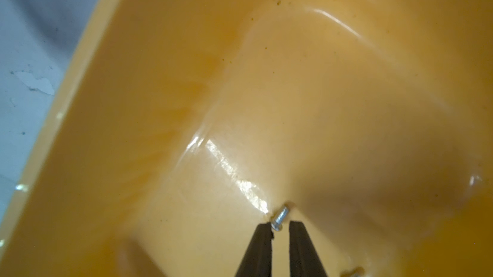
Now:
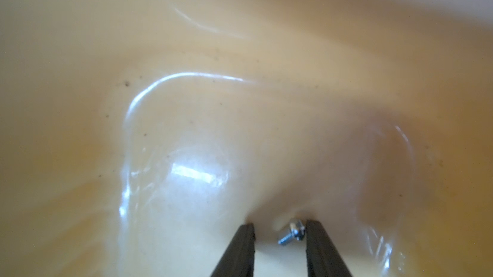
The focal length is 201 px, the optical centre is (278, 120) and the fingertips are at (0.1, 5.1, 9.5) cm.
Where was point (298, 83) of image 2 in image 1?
[403, 65]
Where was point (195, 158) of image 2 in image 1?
[290, 85]
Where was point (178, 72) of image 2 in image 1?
[319, 9]
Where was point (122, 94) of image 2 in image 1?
[270, 9]
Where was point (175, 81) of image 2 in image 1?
[311, 17]
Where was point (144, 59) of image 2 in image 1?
out of view
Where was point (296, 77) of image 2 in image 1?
[404, 59]
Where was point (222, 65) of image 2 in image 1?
[355, 22]
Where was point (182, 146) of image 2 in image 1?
[287, 70]
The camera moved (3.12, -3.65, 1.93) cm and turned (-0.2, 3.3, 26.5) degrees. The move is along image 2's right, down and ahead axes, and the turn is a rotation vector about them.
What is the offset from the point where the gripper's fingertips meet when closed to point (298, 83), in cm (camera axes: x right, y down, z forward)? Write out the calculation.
Same point in image 1: (403, 65)
Lens distortion: small
Without the rotation = (403, 65) rotated by (0.2, -3.3, -26.5) degrees = (352, 20)
Disparity in y = 20 - 83 = -63 px
Pixels from centre = 20 - 120 = -100 px
Depth = (focal length * move down - pixels from centre * move ahead) / disparity = (201 * (-3.65) - (-100) * 1.93) / (-63) = (-733.65 - (-193)) / (-63) = -540.65 / (-63) = 8.6 cm
Right of the camera = (x - centre x) * depth / focal length = (298 - 278) * 8.6 / 201 = 0.9 cm
Down from the camera = (y - centre y) * depth / focal length = (83 - 120) * 8.6 / 201 = -1.6 cm
From the fingertips = (right, down, depth) - fingertips = (0.9, -1.6, 8.6) - (0.1, 5.1, 9.5) = (0.8, -6.7, -0.9) cm
Would the fingertips close on that exact spot? no
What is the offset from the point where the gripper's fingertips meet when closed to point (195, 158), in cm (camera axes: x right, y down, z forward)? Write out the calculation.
Same point in image 1: (290, 85)
Lens distortion: small
Without the rotation = (290, 85) rotated by (0.2, -3.3, -26.5) degrees = (262, 85)
Disparity in y = 85 - 158 = -73 px
Pixels from centre = 85 - 120 = -35 px
Depth = (focal length * move down - pixels from centre * move ahead) / disparity = (201 * (-3.65) - (-35) * 1.93) / (-73) = (-733.65 - (-67.55)) / (-73) = -666.1 / (-73) = 9.1 cm
Right of the camera = (x - centre x) * depth / focal length = (195 - 278) * 9.1 / 201 = -3.8 cm
Down from the camera = (y - centre y) * depth / focal length = (158 - 120) * 9.1 / 201 = 1.7 cm
From the fingertips = (right, down, depth) - fingertips = (-3.8, 1.7, 9.1) - (0.1, 5.1, 9.5) = (-3.9, -3.4, -0.4) cm
Would the fingertips close on that exact spot? no
